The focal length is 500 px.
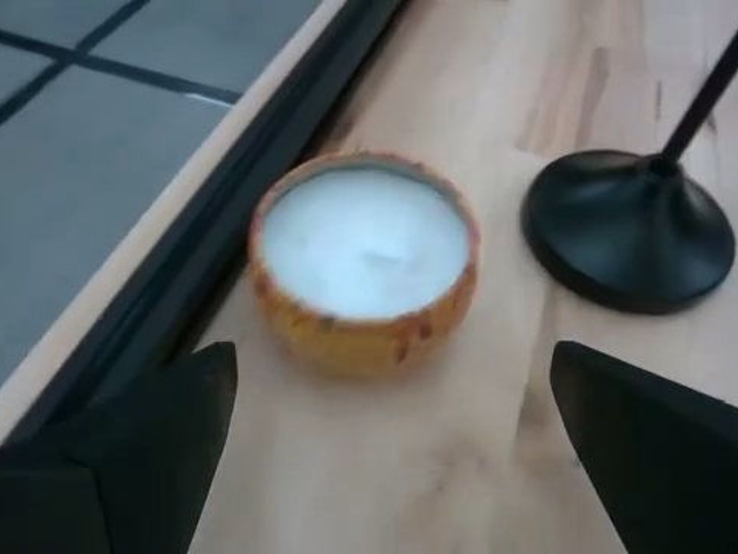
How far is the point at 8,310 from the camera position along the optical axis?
112.7 centimetres

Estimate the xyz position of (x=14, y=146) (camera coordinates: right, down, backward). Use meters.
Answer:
(-1.079, -0.396, -1.469)

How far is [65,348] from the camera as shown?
0.145 metres

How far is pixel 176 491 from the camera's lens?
0.077 m

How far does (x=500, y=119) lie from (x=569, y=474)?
0.150 m

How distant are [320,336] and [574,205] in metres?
0.104

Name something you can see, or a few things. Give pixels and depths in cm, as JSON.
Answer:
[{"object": "orange-cased candle", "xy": [365, 253], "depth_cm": 13.8}]

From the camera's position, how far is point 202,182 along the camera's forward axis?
0.180 m

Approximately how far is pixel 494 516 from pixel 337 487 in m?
0.043

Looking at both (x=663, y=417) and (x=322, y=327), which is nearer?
(x=663, y=417)

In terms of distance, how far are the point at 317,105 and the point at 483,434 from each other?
0.146 metres

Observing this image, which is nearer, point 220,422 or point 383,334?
point 220,422

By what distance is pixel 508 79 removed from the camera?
9.46 inches

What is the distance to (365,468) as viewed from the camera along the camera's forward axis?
14.0cm

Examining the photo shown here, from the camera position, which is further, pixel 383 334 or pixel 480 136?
pixel 480 136

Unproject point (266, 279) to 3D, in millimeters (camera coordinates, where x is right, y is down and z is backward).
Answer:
(-27, 1, -128)

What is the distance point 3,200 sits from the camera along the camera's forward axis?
1332mm

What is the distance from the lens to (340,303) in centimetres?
12.8
